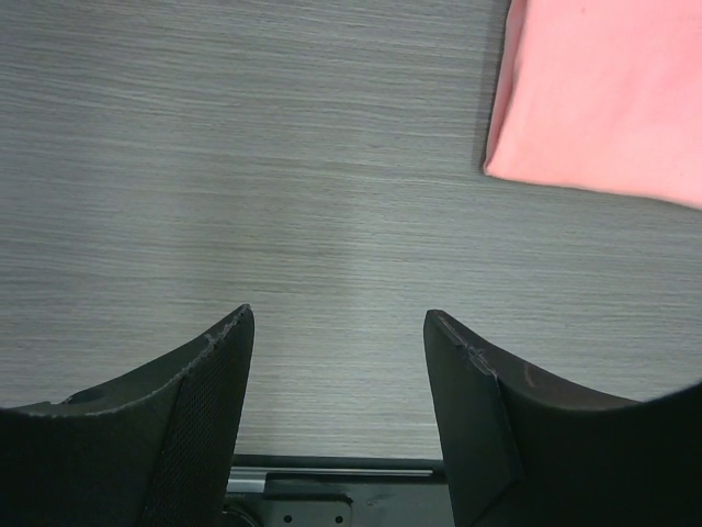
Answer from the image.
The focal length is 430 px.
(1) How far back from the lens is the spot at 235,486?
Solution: 33.3cm
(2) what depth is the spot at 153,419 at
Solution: 7.1cm
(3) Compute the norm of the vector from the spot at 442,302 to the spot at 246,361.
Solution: 23.0cm
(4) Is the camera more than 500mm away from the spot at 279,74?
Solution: no
